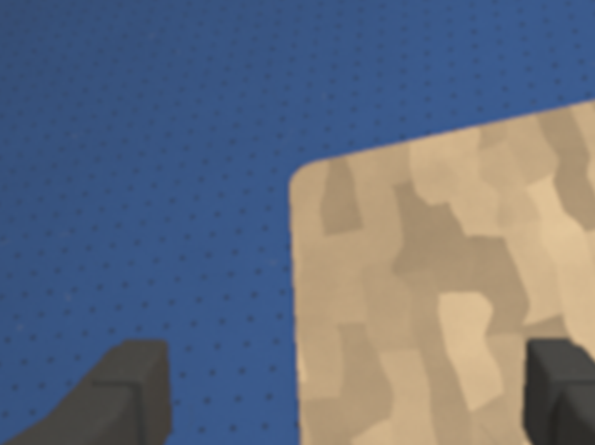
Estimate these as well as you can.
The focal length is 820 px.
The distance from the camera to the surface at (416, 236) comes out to 284 mm.
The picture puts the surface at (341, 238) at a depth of 292 mm.
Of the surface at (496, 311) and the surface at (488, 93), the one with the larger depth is the surface at (488, 93).
